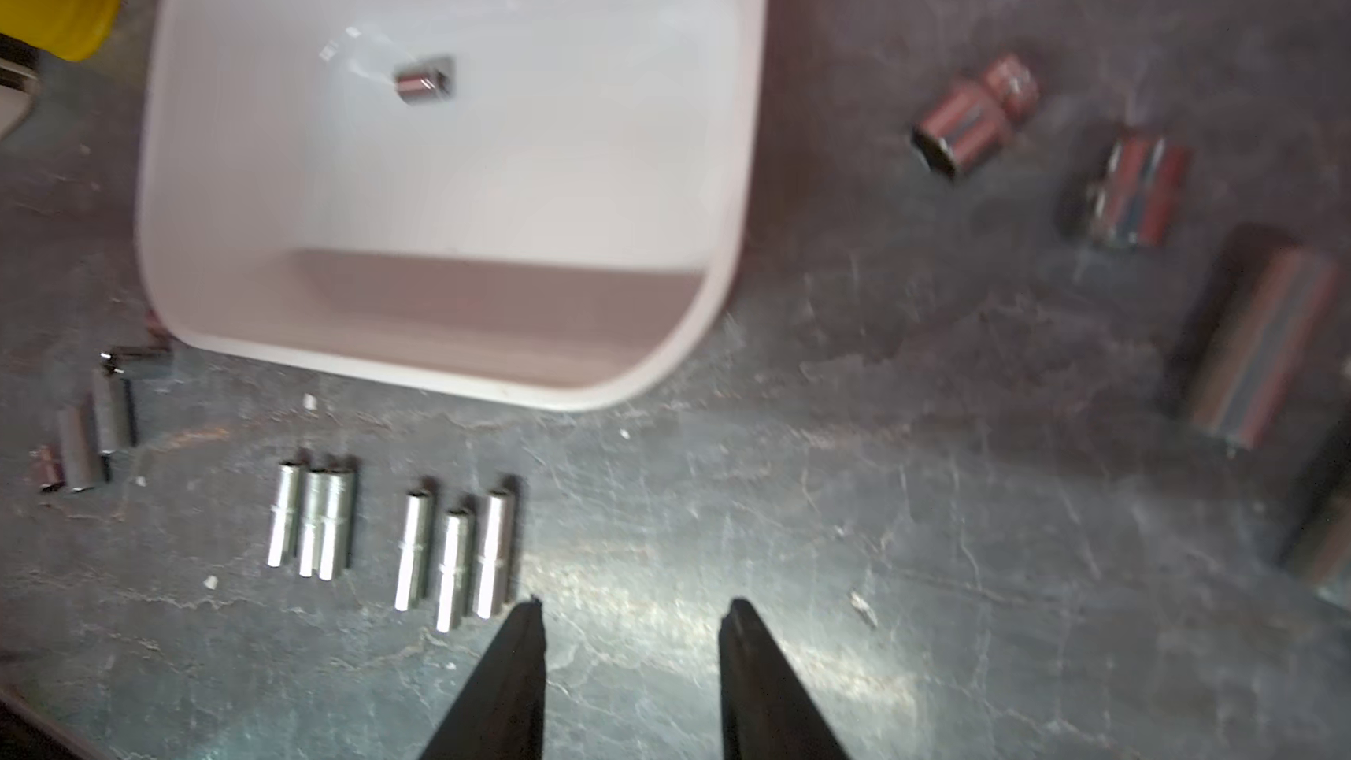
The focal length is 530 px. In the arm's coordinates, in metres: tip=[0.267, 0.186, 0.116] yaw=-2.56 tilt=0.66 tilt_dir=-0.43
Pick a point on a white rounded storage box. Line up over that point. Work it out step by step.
White rounded storage box: at (450, 376)
Where the gripper would land: (735, 509)
Offset right in the image ≈ -0.072 m
Offset up in the image ≈ 0.044 m
Image right, in the arm's axes = (cos(yaw), sin(yaw)) = (cos(-2.56), sin(-2.56)) = (-0.836, -0.549)
Image up, in the arm's axes = (-sin(yaw), cos(yaw)) = (0.549, -0.836)
Move = offset right × image right + offset up × image up = -0.072 × (-0.836, -0.549) + 0.044 × (0.549, -0.836) = (0.084, 0.003) m
New position = tip + move = (0.267, 0.186) + (0.084, 0.003) = (0.351, 0.189) m
Distance to move = √(0.084² + 0.003²) = 0.084 m
Lined up already (within 0.02 m)? 0.084 ≥ 0.02, so no
